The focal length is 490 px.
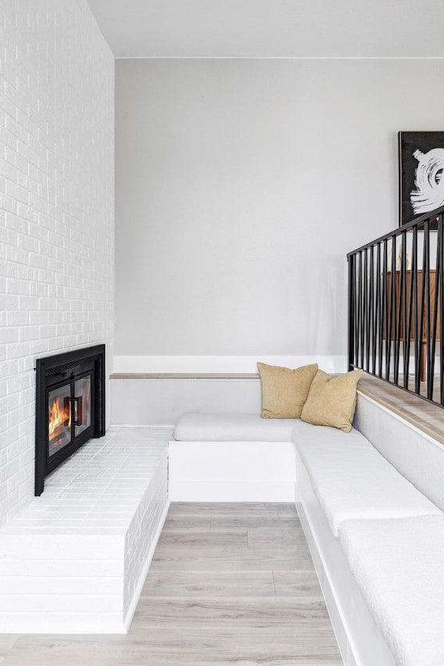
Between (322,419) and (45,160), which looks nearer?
(45,160)

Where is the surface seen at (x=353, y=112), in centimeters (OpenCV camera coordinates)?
(104, -174, 386)

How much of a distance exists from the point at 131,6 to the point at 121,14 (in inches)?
4.8

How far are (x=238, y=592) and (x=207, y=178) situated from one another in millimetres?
2923

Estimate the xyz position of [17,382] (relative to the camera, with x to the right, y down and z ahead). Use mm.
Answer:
(-876, 213, 2142)

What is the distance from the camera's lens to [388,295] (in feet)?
10.9

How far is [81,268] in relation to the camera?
3.04 meters

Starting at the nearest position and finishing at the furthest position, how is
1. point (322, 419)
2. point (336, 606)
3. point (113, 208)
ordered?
point (336, 606), point (322, 419), point (113, 208)

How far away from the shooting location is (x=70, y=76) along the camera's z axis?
2.81 m

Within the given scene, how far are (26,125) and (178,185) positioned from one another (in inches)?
70.3

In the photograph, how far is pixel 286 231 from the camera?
3.90 metres

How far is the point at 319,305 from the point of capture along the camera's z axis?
391 cm

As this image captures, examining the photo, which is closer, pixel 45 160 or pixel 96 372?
pixel 45 160

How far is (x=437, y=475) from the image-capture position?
6.22 feet

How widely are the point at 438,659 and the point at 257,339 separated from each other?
2943mm

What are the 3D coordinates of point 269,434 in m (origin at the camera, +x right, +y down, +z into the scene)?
(0.31, 0.66, 3.21)

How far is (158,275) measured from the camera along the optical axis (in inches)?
154

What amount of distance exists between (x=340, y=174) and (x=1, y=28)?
2.64m

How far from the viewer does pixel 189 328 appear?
3925mm

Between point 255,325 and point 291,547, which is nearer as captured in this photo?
point 291,547

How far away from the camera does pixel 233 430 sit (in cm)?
323

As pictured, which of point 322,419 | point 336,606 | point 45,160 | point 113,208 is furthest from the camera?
point 113,208

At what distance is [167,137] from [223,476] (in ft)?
8.53
